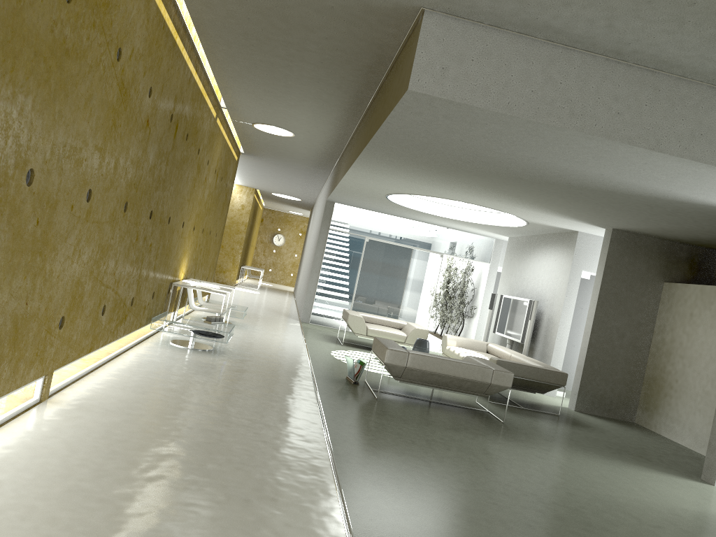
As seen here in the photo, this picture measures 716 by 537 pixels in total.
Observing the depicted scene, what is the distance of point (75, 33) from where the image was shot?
3.49 metres

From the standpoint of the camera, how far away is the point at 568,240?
33.8ft

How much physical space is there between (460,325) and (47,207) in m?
12.3

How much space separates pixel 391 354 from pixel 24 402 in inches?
147

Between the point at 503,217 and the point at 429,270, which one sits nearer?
the point at 503,217

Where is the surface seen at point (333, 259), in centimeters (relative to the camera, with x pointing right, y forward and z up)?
(-53, 1354, 19)

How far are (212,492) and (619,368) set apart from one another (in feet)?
24.0

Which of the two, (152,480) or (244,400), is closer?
(152,480)

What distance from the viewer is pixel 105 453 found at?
3.56 meters

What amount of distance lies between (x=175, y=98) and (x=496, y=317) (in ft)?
26.2

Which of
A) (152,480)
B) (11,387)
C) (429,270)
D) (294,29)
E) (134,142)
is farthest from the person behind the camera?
(429,270)

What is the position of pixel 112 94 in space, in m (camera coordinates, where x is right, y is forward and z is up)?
(-1.72, 4.34, 1.22)

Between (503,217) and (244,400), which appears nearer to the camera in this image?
(244,400)

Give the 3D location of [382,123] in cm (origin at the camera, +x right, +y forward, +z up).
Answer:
(23, 570, 133)

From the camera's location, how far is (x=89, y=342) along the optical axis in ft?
16.6

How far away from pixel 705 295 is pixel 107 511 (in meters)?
7.83

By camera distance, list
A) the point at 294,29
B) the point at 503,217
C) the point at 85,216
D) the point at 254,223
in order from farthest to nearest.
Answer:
the point at 254,223 → the point at 503,217 → the point at 294,29 → the point at 85,216

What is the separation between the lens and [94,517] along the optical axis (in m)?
2.77

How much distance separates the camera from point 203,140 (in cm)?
847

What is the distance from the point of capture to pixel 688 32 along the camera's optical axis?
406cm

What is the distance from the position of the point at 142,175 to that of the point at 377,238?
27.3 ft

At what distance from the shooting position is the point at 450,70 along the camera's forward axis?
457 centimetres

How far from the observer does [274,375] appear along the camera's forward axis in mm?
6872
